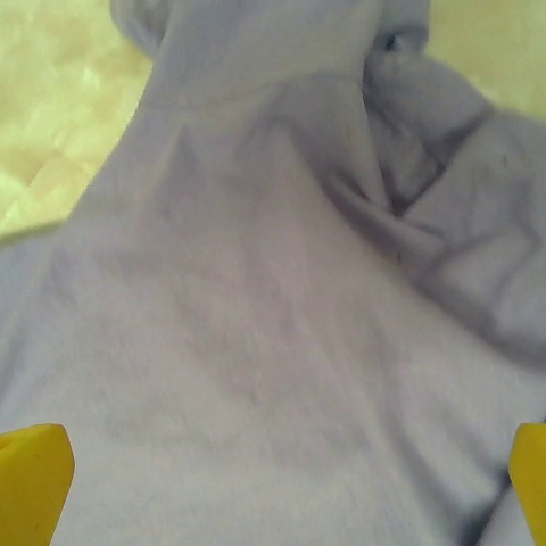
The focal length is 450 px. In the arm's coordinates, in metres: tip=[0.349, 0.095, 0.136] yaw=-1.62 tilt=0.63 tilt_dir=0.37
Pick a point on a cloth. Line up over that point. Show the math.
Cloth: at (257, 380)
Where the gripper would land: (365, 382)
Error right in the picture ≈ -0.055 m
Error up in the picture ≈ -0.001 m
Picture right, in the arm's axes = (cos(yaw), sin(yaw)) = (cos(-1.62), sin(-1.62)) = (-0.049, -0.999)
Picture up, in the arm's axes = (-sin(yaw), cos(yaw)) = (0.999, -0.049)
Move = error right · picture right + error up · picture up = -0.055 · (-0.049, -0.999) + (-0.001) · (0.999, -0.049) = (0.002, 0.055) m
New position = tip + move = (0.349, 0.095) + (0.002, 0.055) = (0.351, 0.150) m
Length of the move = √(0.002² + 0.055²) = 0.055 m
Lined up already (within 0.02 m)? 0.055 ≥ 0.02, so no
